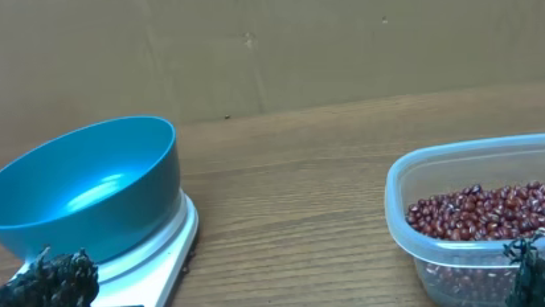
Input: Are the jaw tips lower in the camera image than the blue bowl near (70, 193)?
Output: Yes.
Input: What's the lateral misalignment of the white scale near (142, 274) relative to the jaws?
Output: That's 13.4 centimeters left.
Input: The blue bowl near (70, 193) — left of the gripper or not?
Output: yes
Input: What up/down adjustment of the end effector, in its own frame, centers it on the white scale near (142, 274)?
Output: Shift 18.5 centimeters down.
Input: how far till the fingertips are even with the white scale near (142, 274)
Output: Looks like 18.8 centimeters.
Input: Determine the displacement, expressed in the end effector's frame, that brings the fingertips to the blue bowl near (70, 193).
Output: The gripper should go 23.7 centimeters left, 17.2 centimeters down and 28.2 centimeters forward.
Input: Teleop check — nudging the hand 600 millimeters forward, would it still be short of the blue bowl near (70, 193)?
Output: no
